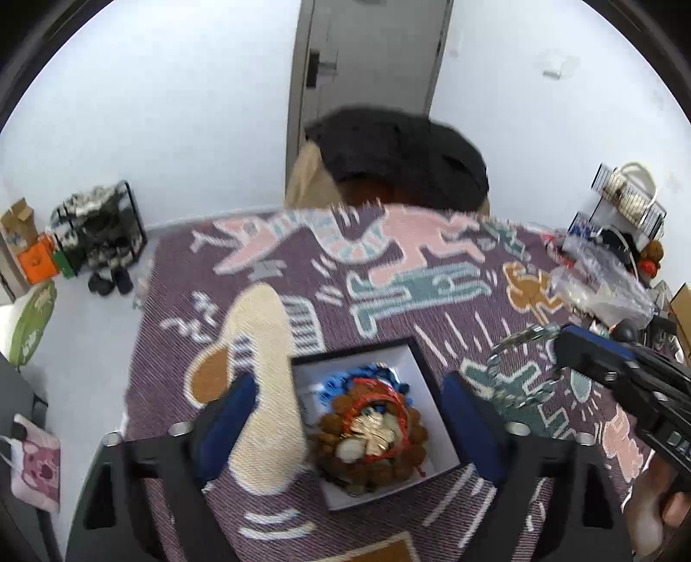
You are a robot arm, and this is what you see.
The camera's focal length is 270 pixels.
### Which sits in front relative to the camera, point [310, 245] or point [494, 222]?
Point [310, 245]

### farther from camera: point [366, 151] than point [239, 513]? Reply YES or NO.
YES

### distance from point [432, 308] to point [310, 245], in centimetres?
Approximately 19.0 cm

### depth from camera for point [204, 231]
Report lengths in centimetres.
Approximately 34.2 cm

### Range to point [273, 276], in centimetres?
Approximately 32.5 cm

